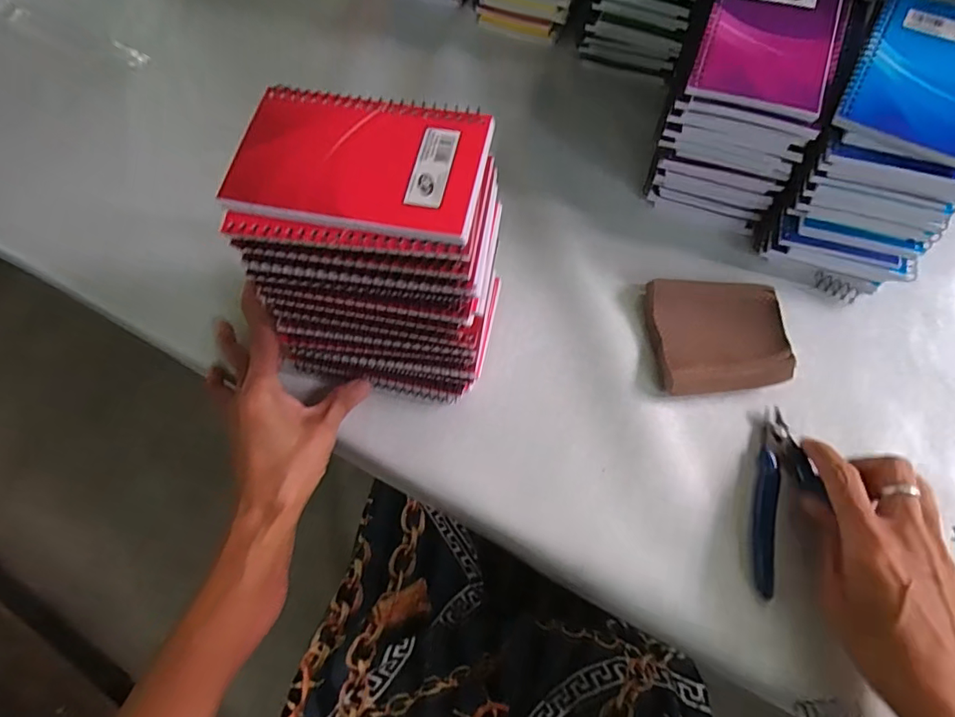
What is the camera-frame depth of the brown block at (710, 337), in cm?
36.3
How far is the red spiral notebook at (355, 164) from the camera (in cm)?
27.2
